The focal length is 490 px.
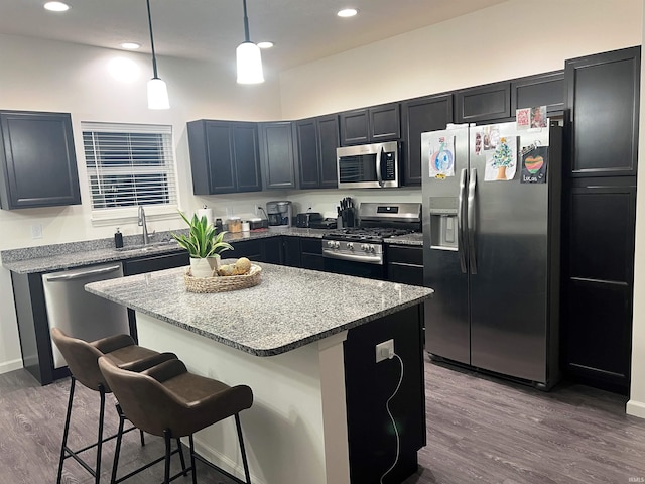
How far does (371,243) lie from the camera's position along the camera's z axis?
14.1ft

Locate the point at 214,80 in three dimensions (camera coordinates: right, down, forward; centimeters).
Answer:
(-118, -177, 534)

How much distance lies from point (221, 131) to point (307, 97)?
1148 millimetres

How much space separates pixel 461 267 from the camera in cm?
347

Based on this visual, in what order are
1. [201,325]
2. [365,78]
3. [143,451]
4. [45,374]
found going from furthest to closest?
[365,78] > [45,374] > [143,451] > [201,325]

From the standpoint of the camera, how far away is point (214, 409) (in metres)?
1.84

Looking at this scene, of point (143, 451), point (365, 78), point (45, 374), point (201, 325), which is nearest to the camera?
point (201, 325)

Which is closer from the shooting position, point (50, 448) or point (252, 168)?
point (50, 448)

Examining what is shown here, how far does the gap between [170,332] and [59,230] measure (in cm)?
228

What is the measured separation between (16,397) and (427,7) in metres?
4.29

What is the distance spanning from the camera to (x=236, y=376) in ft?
7.66

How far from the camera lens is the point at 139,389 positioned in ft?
5.65

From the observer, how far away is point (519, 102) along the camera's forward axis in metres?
3.57

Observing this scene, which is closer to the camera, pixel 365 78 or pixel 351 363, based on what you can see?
pixel 351 363

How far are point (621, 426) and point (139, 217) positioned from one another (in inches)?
167

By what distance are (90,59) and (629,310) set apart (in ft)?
15.4

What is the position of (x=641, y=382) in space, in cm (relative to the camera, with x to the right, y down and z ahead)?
(183, 81, 280)

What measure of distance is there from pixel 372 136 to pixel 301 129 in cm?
99

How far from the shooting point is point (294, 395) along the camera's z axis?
6.64ft

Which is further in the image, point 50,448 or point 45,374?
point 45,374

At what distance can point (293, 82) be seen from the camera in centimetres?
576

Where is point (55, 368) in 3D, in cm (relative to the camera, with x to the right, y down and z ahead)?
(-209, 99, 384)

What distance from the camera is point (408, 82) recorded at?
464 cm
